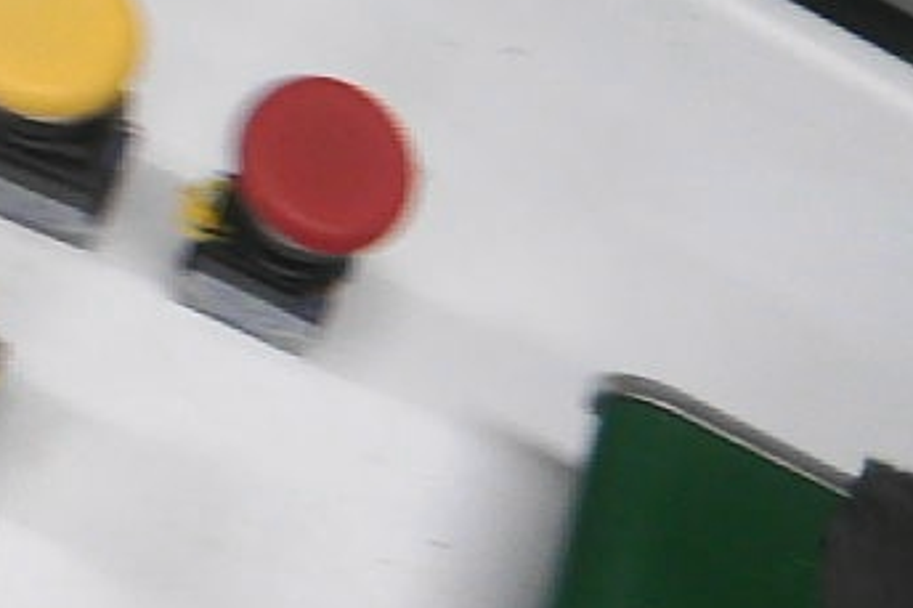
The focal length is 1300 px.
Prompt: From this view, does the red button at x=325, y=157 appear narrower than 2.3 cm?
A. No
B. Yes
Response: A

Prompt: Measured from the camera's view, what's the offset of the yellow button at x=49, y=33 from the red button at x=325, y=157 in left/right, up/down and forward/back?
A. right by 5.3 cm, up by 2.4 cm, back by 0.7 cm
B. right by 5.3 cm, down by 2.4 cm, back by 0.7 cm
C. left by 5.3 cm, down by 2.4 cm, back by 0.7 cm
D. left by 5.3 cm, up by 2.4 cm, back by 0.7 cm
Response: D

